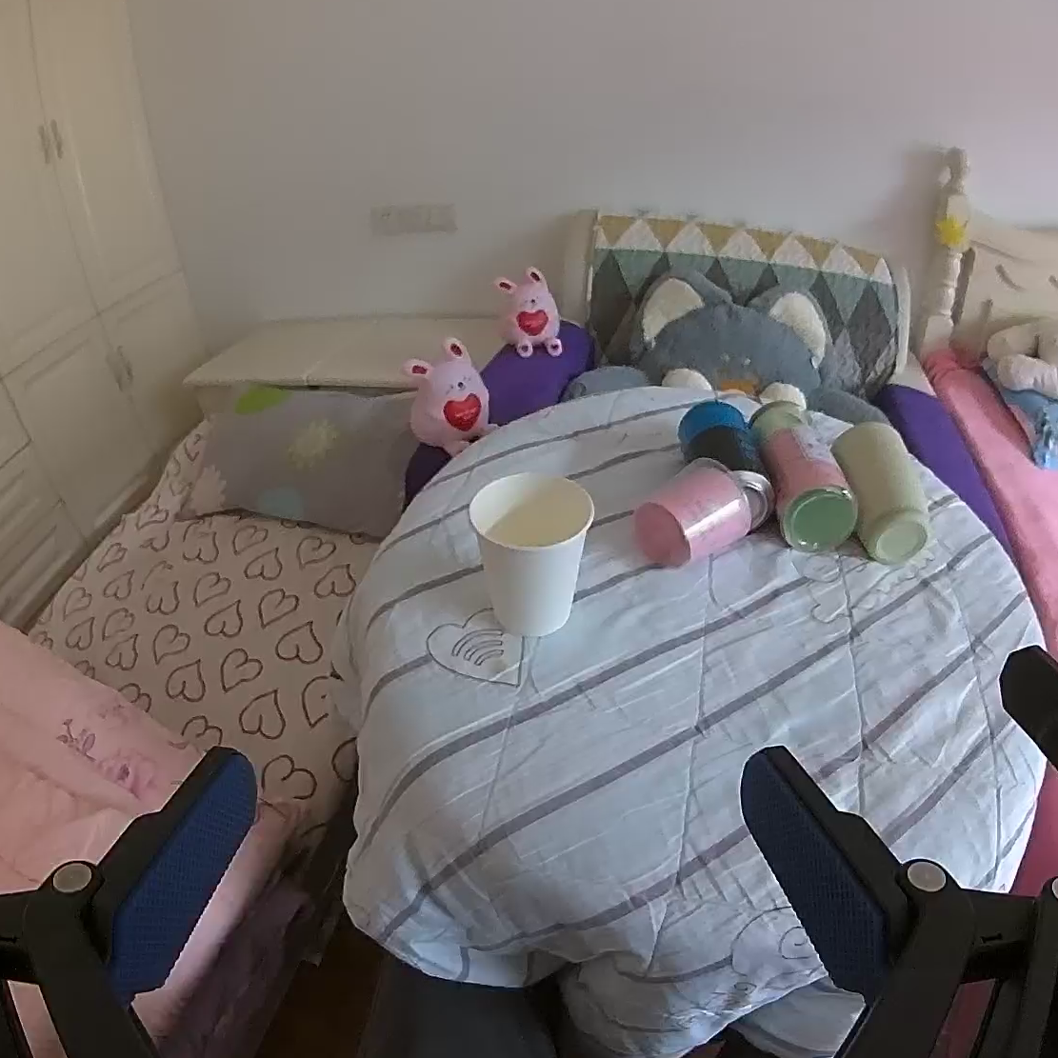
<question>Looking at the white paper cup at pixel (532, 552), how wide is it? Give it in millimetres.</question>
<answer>The white paper cup at pixel (532, 552): about 61 mm.</answer>
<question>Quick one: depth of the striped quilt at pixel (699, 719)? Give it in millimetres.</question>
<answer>Roughly 330 mm from the viewpoint.</answer>
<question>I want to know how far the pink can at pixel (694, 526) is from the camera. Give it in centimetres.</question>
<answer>38.8 cm.</answer>
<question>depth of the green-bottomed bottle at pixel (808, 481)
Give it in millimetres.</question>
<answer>Roughly 392 mm from the viewpoint.</answer>
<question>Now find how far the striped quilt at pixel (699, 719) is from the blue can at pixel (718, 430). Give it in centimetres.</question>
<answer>Around 24.3 cm.</answer>
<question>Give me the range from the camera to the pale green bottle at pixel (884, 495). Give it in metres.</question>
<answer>It's 0.382 m away.</answer>
